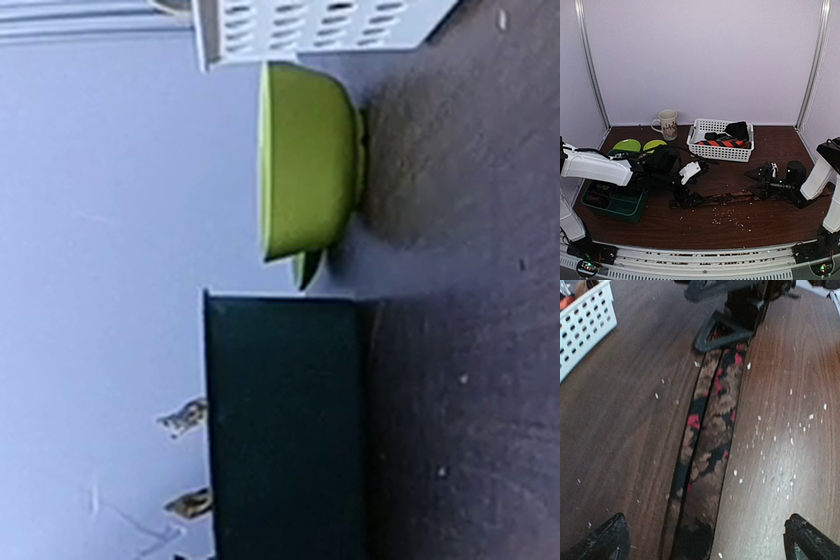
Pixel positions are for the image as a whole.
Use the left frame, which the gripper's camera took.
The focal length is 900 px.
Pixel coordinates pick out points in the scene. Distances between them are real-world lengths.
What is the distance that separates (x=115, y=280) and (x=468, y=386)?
0.635 metres

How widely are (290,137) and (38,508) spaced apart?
539mm

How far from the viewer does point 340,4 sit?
27.4cm

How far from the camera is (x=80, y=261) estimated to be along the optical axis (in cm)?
87.5

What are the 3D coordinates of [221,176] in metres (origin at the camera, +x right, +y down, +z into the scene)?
(-0.059, -0.102, 0.893)

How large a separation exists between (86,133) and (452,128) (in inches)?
26.18

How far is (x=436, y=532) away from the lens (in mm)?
321

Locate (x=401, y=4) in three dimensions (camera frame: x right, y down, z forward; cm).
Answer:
(3.6, -8.8, 27.6)

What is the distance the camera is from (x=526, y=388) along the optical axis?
0.731 ft

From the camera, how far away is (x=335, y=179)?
0.454 meters

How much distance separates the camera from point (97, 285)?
87.2cm

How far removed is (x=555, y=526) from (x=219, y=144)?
736 mm

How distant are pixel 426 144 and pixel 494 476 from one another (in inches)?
5.35

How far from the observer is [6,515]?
830 millimetres

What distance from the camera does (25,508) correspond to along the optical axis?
0.833 meters

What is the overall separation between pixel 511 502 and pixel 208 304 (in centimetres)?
24.7

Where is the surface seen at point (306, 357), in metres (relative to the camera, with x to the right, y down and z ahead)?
(0.014, 0.039, 0.455)

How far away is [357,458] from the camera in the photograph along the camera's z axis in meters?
0.456
